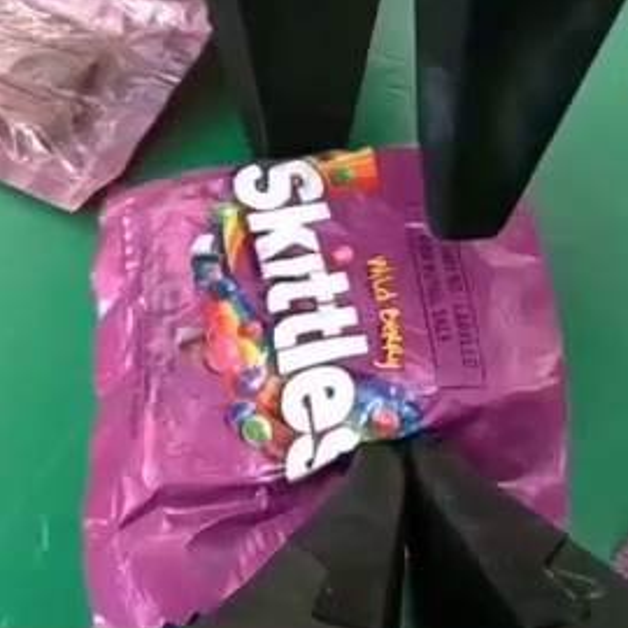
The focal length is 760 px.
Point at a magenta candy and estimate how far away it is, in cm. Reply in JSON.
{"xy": [389, 324], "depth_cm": 10.4}
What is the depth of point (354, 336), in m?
0.103
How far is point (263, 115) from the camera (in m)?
0.125
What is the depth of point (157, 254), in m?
0.111
